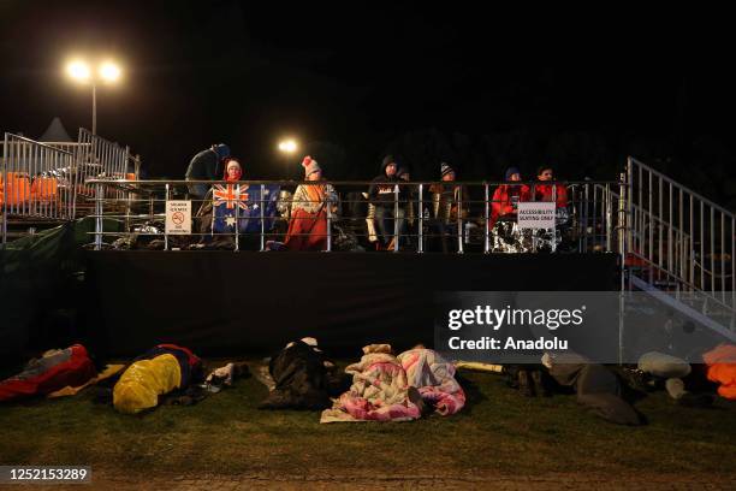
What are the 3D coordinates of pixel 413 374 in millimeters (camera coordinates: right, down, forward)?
(551, 1580, 8320)

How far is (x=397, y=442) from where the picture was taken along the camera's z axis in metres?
6.83

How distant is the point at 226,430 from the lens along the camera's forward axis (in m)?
7.25

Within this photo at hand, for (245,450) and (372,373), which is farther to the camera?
(372,373)

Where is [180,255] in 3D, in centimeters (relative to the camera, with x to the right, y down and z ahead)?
(-276, 15, 1003)

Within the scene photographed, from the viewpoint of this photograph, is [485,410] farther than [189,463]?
Yes

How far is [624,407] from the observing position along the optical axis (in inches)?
303

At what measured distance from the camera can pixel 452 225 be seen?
1209 centimetres

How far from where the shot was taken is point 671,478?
19.2ft

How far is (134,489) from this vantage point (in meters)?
5.62

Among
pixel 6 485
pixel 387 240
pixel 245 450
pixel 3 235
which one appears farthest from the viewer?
pixel 387 240

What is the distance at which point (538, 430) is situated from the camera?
7273mm

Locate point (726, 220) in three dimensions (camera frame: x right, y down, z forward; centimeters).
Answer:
(1148, -79, 2177)

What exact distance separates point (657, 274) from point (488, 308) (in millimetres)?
3787

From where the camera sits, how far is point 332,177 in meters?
28.5

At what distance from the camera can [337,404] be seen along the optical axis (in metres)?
8.00

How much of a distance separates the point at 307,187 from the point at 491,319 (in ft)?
11.7

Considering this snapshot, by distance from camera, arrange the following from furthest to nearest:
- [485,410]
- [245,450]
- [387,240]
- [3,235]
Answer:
[387,240], [3,235], [485,410], [245,450]

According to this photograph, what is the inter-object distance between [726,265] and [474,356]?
1216 centimetres

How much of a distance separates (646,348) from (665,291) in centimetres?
143

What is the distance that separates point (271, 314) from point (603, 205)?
5.36 metres

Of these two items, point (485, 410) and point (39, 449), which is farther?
point (485, 410)

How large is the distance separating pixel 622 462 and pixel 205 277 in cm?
630
